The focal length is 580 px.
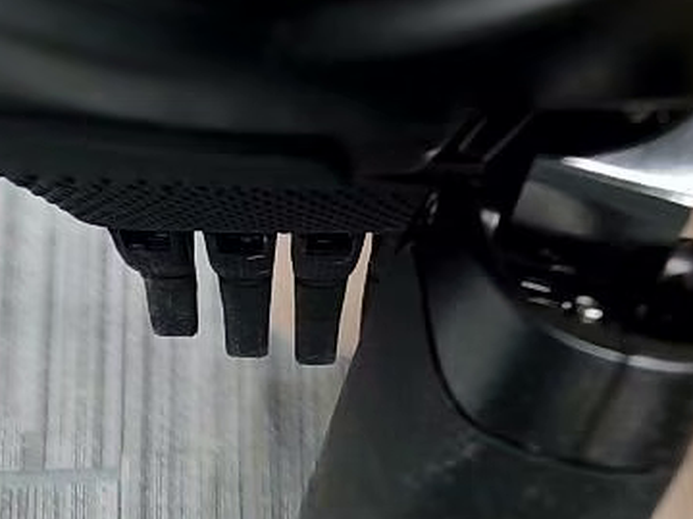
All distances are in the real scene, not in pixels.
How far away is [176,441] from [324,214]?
503 millimetres

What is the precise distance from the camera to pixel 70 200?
3.23 inches

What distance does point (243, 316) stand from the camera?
0.182 metres

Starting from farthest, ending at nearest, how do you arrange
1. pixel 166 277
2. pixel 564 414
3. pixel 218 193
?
pixel 166 277, pixel 218 193, pixel 564 414

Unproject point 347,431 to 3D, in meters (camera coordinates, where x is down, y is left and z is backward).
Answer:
(0.022, 0.000, -0.073)

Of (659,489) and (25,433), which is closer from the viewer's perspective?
(659,489)

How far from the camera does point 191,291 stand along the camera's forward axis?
15.1 centimetres

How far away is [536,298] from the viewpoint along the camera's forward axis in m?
0.059

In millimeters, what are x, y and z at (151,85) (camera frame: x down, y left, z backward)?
(-15, 17, -52)

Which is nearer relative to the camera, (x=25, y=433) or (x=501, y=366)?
(x=501, y=366)

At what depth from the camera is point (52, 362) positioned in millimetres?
532

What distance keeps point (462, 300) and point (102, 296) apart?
560mm

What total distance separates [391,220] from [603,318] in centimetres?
3.0

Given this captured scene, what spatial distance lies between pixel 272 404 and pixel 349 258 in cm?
44.7

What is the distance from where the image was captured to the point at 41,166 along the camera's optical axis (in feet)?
0.206

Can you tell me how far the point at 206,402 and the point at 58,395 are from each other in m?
0.140

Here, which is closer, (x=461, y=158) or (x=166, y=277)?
(x=461, y=158)

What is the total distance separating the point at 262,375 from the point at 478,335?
0.519 metres

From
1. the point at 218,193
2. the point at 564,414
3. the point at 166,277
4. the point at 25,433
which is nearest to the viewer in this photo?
the point at 564,414

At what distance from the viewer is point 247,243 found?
0.134 metres

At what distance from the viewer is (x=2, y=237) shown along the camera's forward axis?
0.561 meters

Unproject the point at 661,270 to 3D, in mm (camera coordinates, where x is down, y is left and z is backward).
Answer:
(1, -34, -67)

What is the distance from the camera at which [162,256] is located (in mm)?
126
